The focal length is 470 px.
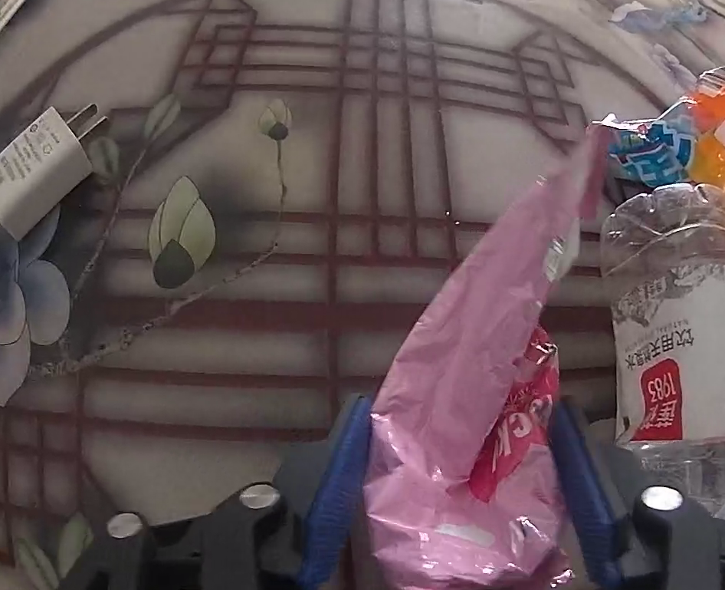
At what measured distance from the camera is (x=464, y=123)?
0.193 m

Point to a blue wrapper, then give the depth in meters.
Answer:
(654, 152), 0.166 meters

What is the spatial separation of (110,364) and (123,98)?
11.7 cm

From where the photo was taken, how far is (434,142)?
187 millimetres

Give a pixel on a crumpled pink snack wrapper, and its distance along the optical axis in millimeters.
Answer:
[462,390], 100 millimeters

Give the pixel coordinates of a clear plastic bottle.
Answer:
[684, 327]

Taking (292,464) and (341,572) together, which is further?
(341,572)

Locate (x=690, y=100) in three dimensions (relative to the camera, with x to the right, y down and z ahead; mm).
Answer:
(132, -83, 149)

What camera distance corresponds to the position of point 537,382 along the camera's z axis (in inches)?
3.96

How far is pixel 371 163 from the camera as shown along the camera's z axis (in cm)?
17.8

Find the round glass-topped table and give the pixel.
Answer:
(309, 159)

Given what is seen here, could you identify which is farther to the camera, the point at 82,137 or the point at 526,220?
the point at 82,137

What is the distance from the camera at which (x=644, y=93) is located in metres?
0.229

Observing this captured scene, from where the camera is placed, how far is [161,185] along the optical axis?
6.46 inches

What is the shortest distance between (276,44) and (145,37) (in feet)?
0.234

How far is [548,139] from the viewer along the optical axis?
197 millimetres

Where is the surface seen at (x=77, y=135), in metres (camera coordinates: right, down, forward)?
(-0.117, -0.061, 0.155)

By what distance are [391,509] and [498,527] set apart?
0.072ft

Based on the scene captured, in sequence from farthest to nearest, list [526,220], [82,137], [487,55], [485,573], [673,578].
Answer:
[487,55]
[82,137]
[526,220]
[485,573]
[673,578]

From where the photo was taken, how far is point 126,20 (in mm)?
199

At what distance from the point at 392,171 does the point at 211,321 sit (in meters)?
0.087
